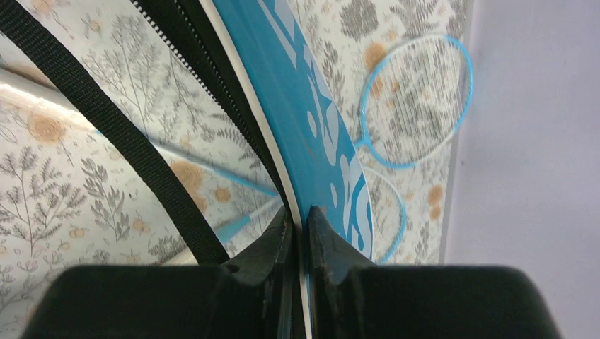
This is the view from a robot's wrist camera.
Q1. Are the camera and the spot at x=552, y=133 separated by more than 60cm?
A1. No.

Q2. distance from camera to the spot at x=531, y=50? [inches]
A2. ~17.5in.

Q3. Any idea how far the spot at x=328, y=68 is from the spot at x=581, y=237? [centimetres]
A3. ~43.0cm.

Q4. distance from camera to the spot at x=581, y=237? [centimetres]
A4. ~42.9cm.

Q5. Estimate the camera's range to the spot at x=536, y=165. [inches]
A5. ~18.4in.

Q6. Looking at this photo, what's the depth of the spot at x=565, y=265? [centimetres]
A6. ~45.5cm.

